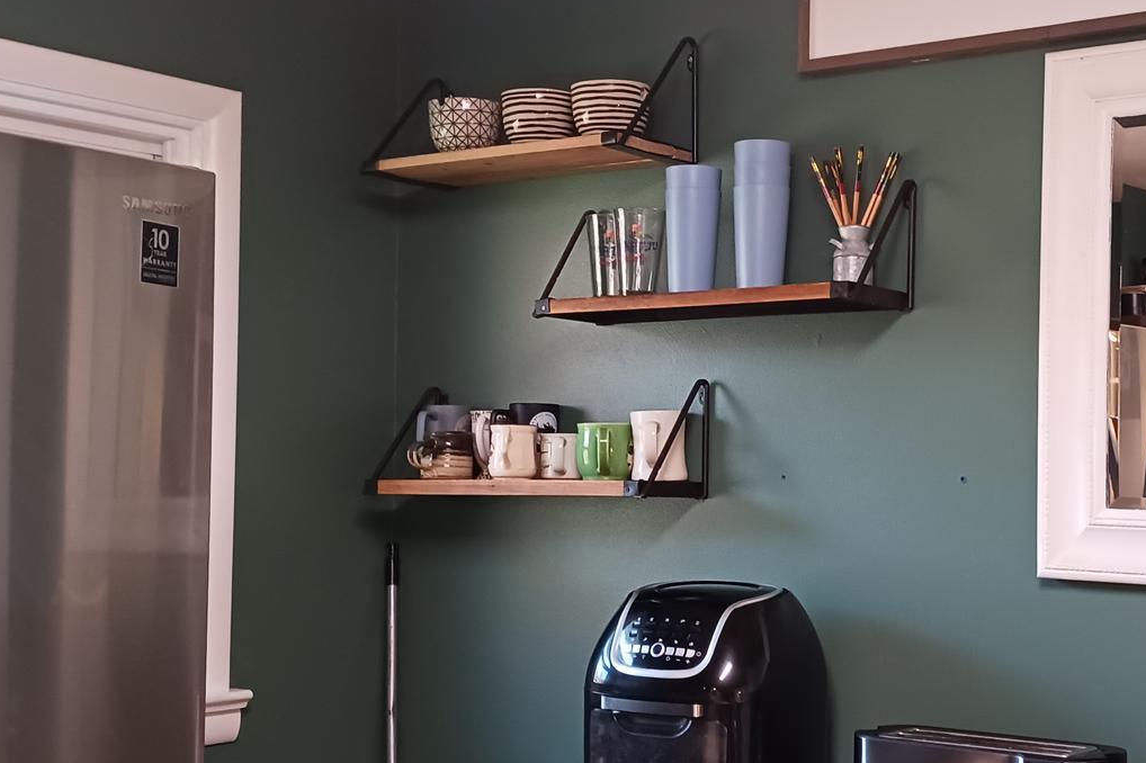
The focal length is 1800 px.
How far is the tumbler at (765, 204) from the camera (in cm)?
275.0
